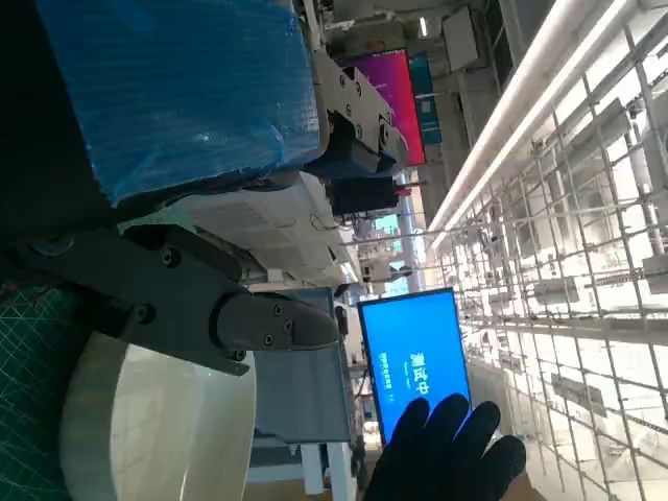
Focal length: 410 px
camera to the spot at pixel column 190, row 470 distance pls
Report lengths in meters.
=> 0.392 m
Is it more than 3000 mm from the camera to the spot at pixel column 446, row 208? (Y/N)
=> Y
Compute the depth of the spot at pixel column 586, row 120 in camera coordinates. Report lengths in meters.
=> 3.478 m
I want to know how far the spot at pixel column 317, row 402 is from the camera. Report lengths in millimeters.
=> 1148 mm
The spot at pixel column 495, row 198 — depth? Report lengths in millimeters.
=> 5109 mm
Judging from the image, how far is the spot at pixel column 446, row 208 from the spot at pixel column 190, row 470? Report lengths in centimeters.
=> 535.3 cm
